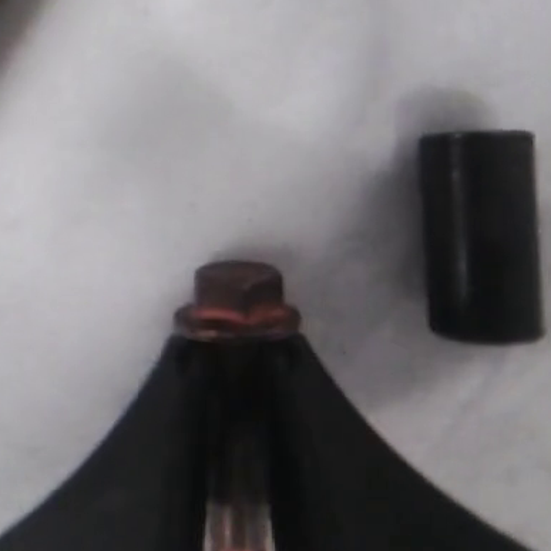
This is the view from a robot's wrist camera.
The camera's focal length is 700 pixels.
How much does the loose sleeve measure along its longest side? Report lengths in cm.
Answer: 3.6 cm
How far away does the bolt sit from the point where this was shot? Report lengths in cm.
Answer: 10.8 cm
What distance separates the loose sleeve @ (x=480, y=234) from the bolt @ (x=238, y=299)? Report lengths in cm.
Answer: 4.4 cm
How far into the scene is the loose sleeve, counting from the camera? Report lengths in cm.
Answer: 11.9 cm
